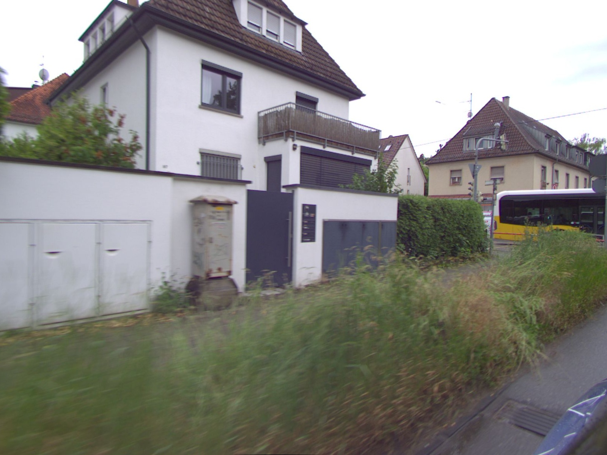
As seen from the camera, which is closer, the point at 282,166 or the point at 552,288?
the point at 552,288

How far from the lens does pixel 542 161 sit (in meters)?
35.8

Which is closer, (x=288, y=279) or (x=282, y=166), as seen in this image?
(x=288, y=279)

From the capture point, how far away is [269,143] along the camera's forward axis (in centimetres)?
1388

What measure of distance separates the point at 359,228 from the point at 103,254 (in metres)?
5.46

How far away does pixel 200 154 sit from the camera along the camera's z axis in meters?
12.4

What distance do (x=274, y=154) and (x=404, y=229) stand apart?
564cm

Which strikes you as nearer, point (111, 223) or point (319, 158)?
point (111, 223)

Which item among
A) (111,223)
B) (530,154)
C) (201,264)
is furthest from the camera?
(530,154)

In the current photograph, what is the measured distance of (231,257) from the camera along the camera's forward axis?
6.23 meters

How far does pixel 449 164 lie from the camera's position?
134 ft

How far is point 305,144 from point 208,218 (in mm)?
8862

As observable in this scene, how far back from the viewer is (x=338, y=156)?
14.8 m

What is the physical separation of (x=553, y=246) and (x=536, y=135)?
38.4m

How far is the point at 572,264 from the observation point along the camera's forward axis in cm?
665

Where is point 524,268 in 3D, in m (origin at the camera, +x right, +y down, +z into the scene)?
(3.51, 0.62, 6.29)

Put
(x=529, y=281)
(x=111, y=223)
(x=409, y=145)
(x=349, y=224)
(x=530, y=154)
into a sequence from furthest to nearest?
(x=409, y=145) > (x=530, y=154) > (x=349, y=224) > (x=529, y=281) > (x=111, y=223)

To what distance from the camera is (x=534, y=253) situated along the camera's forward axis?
6911 mm

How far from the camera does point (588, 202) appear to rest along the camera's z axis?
22.6 metres

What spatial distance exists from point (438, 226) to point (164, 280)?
27.8 ft

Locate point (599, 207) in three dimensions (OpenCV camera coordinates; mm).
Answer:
(16537, -1110, 22334)

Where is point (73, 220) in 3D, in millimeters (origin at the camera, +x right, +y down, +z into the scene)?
(-2822, -87, 4437)

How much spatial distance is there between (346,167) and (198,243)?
1073 centimetres
